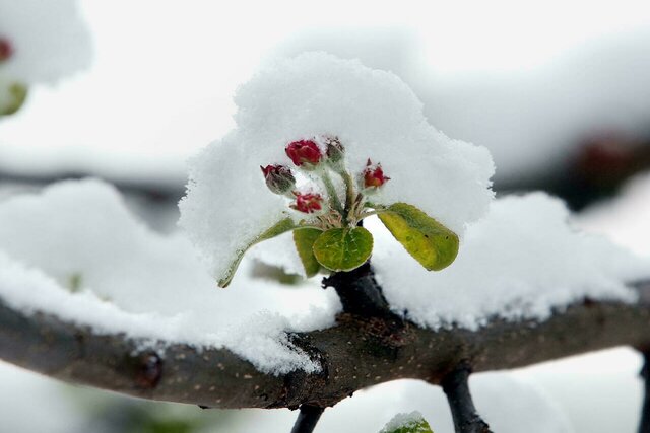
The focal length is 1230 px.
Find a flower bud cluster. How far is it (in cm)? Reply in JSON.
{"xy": [321, 168], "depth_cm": 33.3}
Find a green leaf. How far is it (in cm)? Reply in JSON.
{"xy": [420, 235], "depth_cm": 34.9}
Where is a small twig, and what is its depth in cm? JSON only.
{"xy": [360, 292], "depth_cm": 36.9}
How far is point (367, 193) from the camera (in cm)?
33.9
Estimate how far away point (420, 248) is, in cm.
34.9
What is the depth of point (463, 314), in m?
0.405
